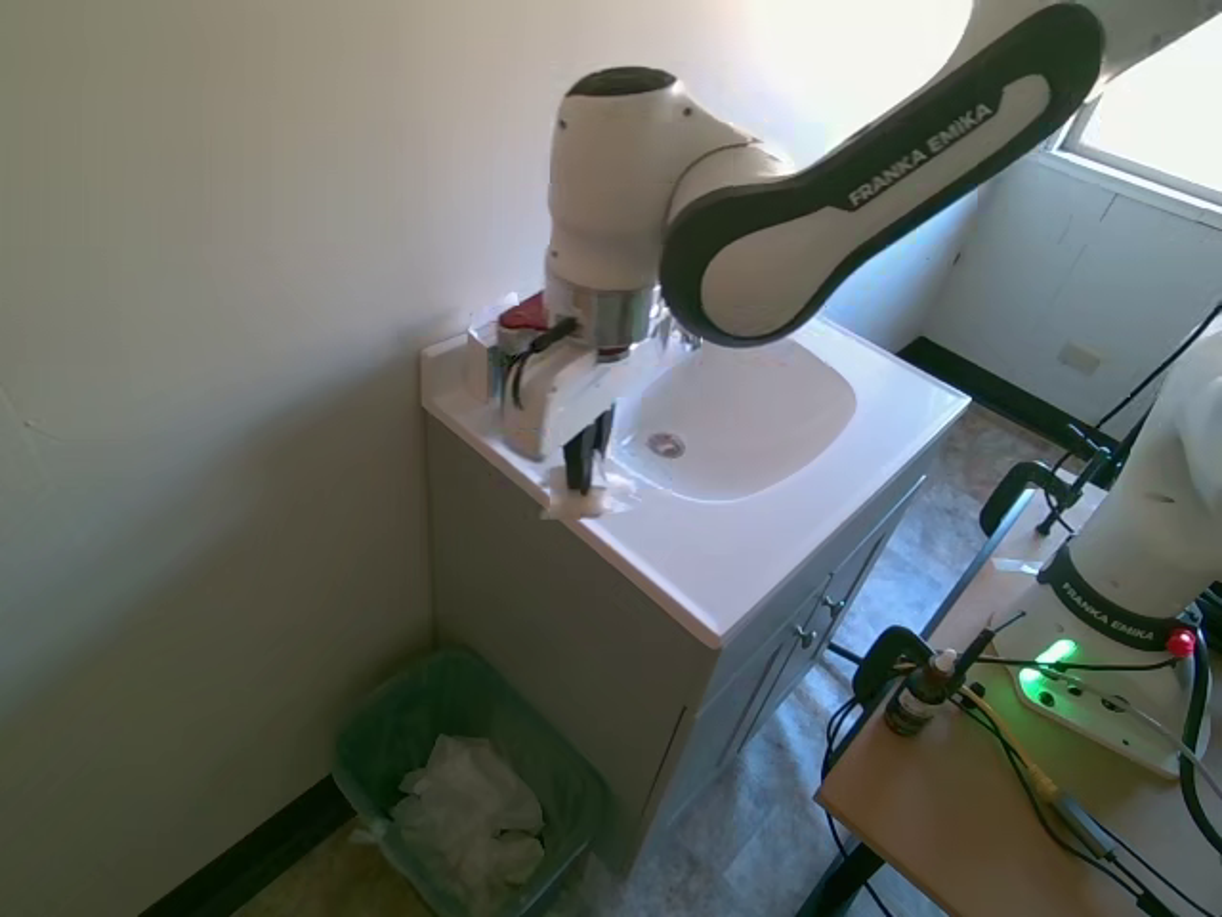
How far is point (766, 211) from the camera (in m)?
0.412
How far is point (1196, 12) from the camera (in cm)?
40.1
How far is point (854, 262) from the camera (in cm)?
43.0
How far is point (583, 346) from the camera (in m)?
0.556
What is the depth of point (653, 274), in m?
0.536
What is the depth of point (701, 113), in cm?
47.9
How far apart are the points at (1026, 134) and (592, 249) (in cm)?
26.1
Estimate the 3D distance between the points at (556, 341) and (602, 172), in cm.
11.9
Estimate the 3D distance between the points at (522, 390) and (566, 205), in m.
0.129
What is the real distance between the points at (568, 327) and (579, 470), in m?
0.166
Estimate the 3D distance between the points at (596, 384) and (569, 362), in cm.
5.5
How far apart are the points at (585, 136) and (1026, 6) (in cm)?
24.6
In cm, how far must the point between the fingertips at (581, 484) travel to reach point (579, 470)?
2.9
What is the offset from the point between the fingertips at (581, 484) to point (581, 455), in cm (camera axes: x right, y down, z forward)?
0.2, -2.7, -4.3
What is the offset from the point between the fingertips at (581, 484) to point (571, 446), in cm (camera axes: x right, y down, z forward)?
-0.7, -3.5, -4.4
